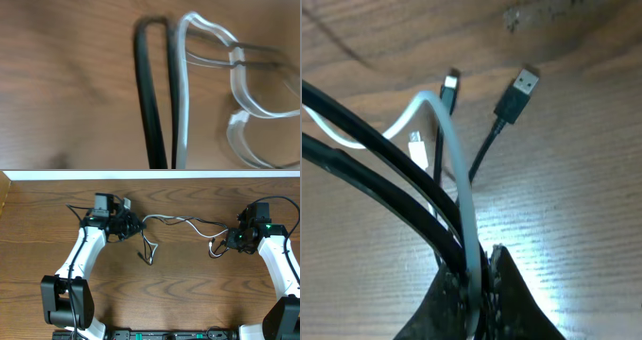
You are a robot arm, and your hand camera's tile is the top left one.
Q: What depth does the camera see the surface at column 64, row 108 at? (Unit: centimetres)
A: About 22.6 centimetres.
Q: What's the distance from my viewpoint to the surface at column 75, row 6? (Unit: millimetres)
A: About 222 millimetres.
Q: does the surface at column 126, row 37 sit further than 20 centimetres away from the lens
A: Yes
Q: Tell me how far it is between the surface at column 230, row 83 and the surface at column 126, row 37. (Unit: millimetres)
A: About 218 millimetres apart.
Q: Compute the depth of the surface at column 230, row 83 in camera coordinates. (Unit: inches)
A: Maybe 15.9 inches.
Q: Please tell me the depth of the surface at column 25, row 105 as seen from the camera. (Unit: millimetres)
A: Looks like 205 millimetres.
